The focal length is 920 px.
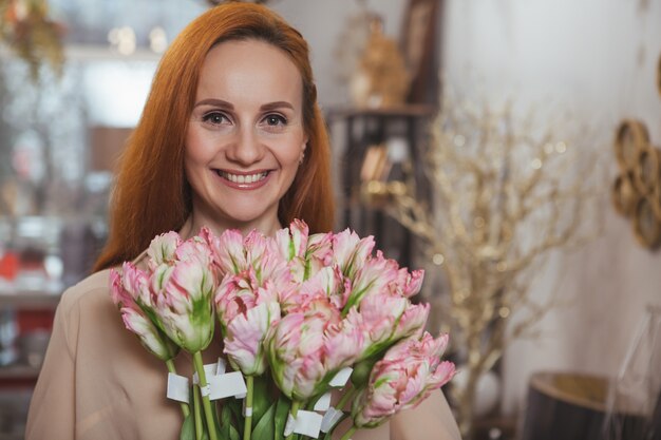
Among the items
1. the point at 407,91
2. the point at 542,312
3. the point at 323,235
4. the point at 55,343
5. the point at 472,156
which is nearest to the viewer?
the point at 323,235

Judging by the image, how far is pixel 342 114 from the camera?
5.25 meters

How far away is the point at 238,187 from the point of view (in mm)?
1222

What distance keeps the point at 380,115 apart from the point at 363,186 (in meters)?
0.41

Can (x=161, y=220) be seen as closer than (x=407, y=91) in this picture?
Yes

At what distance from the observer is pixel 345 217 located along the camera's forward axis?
530 cm

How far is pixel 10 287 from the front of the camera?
4918mm

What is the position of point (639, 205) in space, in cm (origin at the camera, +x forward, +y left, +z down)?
(294, -98, -5)

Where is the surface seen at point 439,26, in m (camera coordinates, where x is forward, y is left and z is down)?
(5.33, -0.63, -1.11)

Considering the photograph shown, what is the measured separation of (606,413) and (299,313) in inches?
74.3

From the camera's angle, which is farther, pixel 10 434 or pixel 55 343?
pixel 10 434

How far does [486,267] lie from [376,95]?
6.03ft

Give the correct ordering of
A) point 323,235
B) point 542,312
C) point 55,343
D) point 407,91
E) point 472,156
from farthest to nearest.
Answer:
point 407,91
point 472,156
point 542,312
point 55,343
point 323,235

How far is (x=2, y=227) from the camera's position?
18.0ft

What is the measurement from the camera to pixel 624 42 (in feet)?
10.3

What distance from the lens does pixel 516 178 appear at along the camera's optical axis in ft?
11.8

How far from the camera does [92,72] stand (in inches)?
251

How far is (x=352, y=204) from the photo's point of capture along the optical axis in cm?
511

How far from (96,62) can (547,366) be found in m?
3.90

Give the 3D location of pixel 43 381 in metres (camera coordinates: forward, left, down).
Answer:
(1.24, 0.38, 0.22)

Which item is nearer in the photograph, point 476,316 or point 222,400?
point 222,400

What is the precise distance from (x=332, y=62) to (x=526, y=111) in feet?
7.76

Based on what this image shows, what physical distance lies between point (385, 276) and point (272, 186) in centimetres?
35
